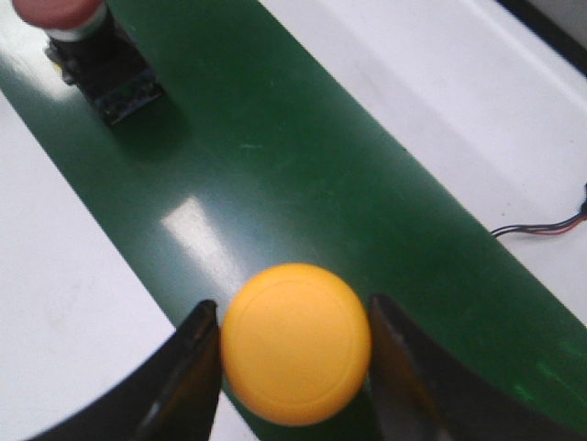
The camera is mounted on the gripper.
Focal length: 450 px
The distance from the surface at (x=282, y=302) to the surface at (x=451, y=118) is 26.1 cm.
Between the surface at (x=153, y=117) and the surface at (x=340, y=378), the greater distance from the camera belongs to the surface at (x=153, y=117).
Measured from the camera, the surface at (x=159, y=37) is 26.7 cm away.
